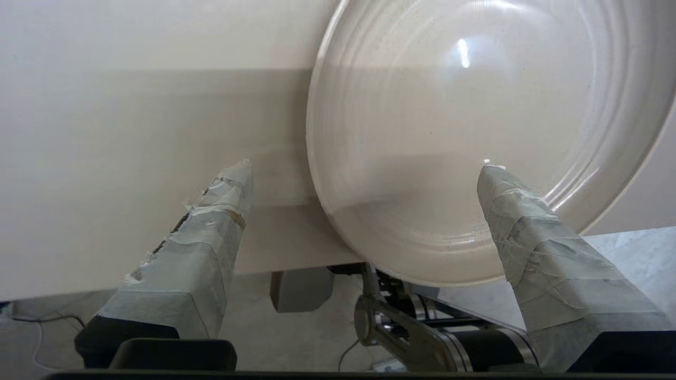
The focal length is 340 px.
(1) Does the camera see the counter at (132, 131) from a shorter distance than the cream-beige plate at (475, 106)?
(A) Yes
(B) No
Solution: A
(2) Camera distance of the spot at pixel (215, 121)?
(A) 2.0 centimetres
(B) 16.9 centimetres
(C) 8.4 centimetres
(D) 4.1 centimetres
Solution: B
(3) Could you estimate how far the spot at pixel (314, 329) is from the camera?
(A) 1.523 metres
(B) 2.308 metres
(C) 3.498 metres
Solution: A
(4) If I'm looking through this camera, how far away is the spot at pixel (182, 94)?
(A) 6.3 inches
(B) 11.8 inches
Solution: A
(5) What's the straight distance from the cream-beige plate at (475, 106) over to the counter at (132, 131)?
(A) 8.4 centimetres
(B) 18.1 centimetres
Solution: B
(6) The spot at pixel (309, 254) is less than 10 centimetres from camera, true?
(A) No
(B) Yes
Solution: A
